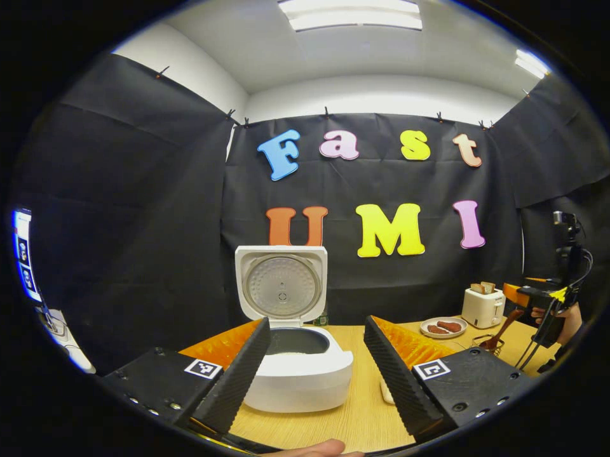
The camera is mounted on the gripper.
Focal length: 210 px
[INFO] 3D distance between the spot at pixel x=418, y=99 and the spot at pixel x=264, y=136: 146.4 cm
[INFO] depth reading for the spot at pixel x=448, y=99: 116.6 cm
[INFO] depth at the spot at pixel x=448, y=148: 96.2 cm
[INFO] the spot at pixel x=419, y=99–the spot at pixel x=240, y=329 distance: 213.5 cm
[INFO] range the spot at pixel x=448, y=99 to the spot at pixel x=448, y=148: 96.1 cm
[INFO] sensor-to-spot at pixel x=264, y=136 distance: 119.0 cm
[INFO] farther from camera (the spot at pixel x=240, y=329 vs the spot at pixel x=419, y=99): the spot at pixel x=419, y=99
[INFO] closer: the spot at pixel x=418, y=99 or the spot at pixel x=446, y=303: the spot at pixel x=446, y=303
